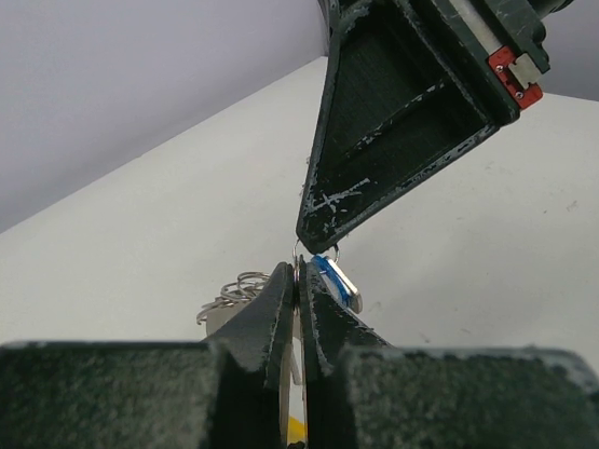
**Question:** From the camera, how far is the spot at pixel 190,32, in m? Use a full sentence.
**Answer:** The camera is separated from the spot at pixel 190,32 by 0.656 metres.

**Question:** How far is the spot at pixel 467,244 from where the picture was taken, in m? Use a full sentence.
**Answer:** The depth of the spot at pixel 467,244 is 0.379 metres.

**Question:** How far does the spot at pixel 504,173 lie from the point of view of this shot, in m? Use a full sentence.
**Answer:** Relative to the camera, the spot at pixel 504,173 sits at a depth of 0.441 metres.

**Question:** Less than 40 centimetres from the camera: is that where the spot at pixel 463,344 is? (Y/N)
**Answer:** Y

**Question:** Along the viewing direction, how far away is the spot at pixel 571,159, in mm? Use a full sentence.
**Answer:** The depth of the spot at pixel 571,159 is 437 millimetres.

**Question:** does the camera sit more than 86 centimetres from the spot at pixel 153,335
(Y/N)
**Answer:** N

